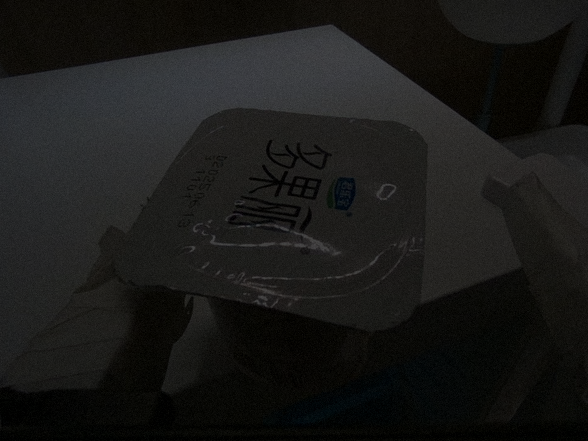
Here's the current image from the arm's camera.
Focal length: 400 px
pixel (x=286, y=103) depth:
274 millimeters
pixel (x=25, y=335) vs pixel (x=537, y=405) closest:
Pixel (x=25, y=335)
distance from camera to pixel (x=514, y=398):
194 millimeters
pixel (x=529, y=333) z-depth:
175 millimeters
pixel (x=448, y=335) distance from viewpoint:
156 millimeters
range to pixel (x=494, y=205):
172 millimeters
